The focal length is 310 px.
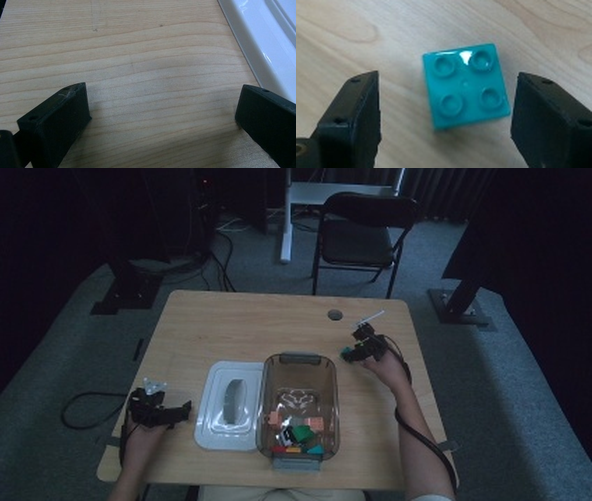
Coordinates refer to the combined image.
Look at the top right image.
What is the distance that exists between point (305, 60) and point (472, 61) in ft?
0.269

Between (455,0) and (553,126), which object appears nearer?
(553,126)

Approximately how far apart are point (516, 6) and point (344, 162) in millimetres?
121

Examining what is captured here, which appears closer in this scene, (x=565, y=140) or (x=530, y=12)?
(x=565, y=140)

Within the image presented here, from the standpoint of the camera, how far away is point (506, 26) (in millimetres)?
156

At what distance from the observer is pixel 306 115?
0.140 meters

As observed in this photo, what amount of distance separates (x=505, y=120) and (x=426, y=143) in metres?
0.038

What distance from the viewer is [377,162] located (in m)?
0.137

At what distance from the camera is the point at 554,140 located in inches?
3.19

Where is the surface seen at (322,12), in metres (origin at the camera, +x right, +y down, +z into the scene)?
(-0.063, -0.037, 0.153)

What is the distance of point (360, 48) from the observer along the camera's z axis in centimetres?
14.9

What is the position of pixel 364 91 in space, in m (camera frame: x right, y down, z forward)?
(-0.023, 0.002, 0.088)

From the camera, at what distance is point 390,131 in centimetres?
14.0

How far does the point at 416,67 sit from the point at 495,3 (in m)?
0.052

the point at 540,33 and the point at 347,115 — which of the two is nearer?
the point at 347,115

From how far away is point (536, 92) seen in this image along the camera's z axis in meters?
0.091

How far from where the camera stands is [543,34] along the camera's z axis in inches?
6.14

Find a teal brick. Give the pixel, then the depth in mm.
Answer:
(465, 85), 136 mm
